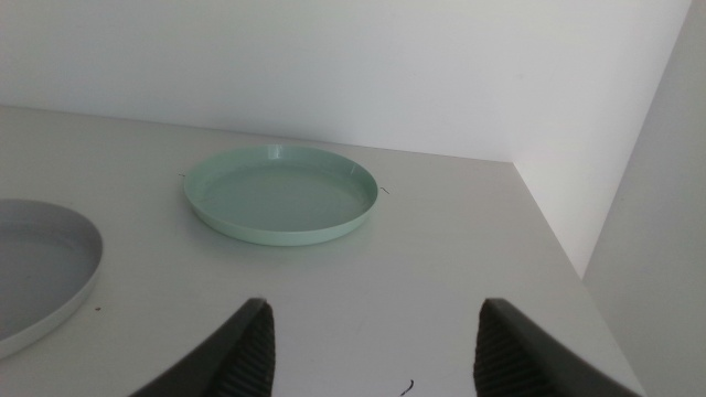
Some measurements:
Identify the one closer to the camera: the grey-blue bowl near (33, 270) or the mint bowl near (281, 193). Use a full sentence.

Of the mint bowl near (281, 193) and the grey-blue bowl near (33, 270), the one nearer the lens is the grey-blue bowl.

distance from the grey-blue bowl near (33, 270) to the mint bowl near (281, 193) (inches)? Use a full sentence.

The segment joining the grey-blue bowl near (33, 270) and the mint bowl near (281, 193) has a length of 8.6 in.

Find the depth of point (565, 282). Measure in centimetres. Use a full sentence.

Point (565, 282) lies at roughly 41.7 cm from the camera.

